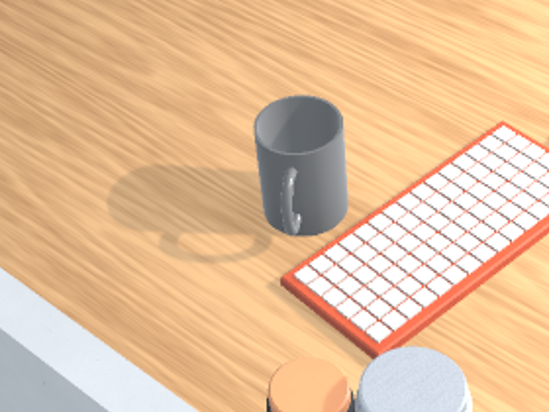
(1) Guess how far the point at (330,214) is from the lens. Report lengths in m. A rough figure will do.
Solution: 1.3
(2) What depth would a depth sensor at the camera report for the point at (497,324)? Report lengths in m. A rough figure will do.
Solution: 1.2
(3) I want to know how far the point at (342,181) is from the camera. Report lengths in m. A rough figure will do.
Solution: 1.3
